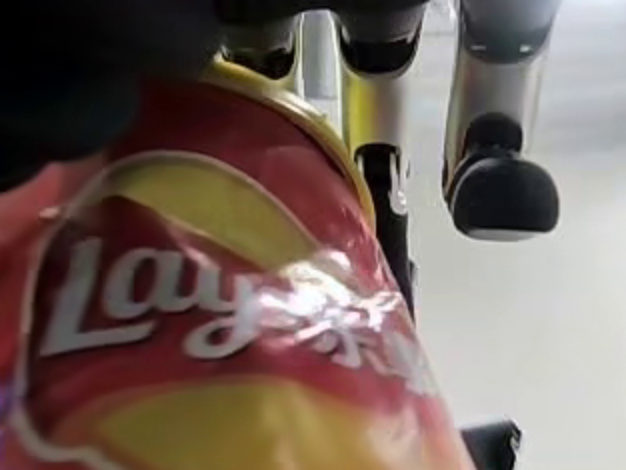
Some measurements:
* **deeper of pixel column 67, row 419 and pixel column 403, row 39:** Pixel column 403, row 39
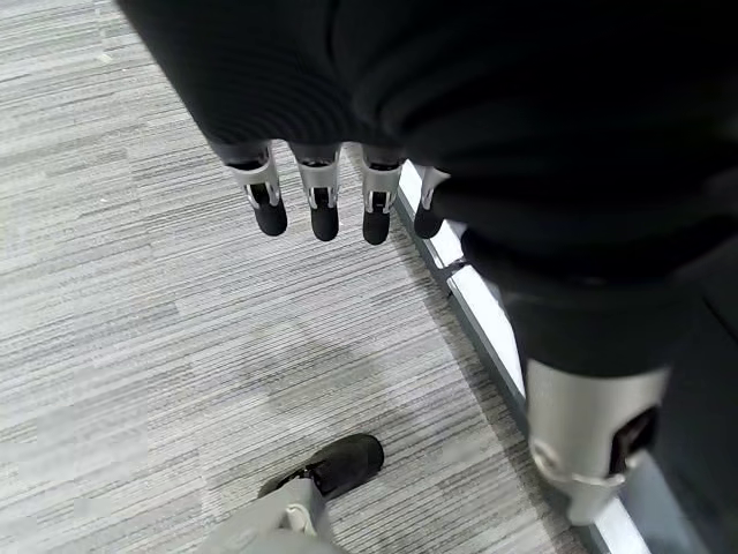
* **deeper of pixel column 80, row 75 and pixel column 318, row 186:** Pixel column 80, row 75
